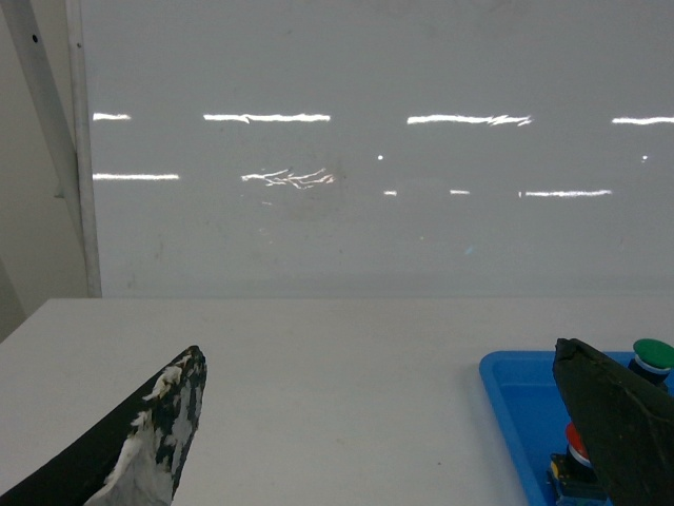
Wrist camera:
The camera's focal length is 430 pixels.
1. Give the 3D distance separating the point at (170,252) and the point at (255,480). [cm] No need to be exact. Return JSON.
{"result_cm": 37}
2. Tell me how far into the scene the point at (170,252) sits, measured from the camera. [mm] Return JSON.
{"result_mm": 624}
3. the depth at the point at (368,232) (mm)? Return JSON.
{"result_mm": 622}
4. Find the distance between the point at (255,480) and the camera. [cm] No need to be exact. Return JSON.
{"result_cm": 37}
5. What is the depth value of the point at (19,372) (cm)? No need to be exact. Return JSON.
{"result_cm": 48}
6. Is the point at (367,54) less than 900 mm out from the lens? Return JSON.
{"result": true}
